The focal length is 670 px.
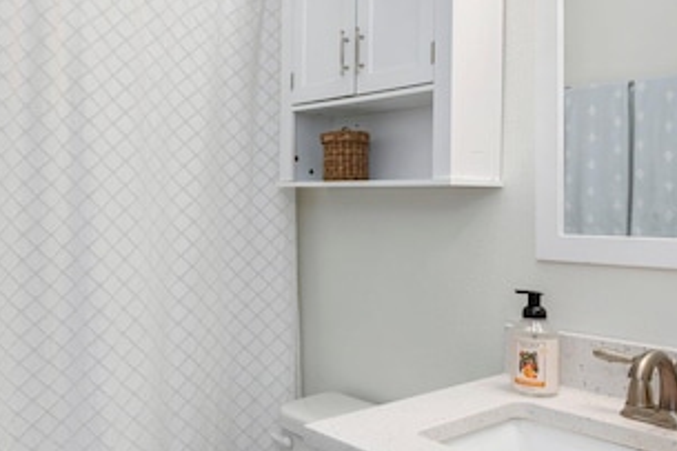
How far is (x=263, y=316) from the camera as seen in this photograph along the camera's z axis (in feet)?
6.11

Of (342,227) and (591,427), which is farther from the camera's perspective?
(342,227)

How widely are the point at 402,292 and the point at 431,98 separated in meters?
0.47

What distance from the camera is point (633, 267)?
1240mm

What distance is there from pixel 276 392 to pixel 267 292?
0.29 meters

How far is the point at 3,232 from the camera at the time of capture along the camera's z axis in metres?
1.44

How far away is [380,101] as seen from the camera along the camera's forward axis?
1.51 metres

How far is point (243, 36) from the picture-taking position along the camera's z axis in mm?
1850

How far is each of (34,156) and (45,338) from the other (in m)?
0.42

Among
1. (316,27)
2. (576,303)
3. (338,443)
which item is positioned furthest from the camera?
(316,27)

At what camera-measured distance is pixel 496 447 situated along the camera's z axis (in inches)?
45.9

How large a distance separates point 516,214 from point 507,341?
10.6 inches

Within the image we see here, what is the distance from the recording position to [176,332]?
5.61 feet

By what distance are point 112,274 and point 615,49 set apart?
1.18 metres

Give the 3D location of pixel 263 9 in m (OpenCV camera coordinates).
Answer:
(-0.22, -0.61, 1.90)

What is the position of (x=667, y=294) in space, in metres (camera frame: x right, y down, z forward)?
(0.57, 0.12, 1.20)

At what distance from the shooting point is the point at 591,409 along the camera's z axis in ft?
3.87

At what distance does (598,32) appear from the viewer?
1.30m

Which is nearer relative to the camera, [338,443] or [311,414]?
[338,443]

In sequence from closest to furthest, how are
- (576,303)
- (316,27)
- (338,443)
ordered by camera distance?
(338,443)
(576,303)
(316,27)

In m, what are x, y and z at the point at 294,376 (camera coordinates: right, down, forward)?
(-0.13, 0.44, 1.91)

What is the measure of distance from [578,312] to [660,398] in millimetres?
228

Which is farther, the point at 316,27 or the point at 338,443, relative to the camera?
the point at 316,27
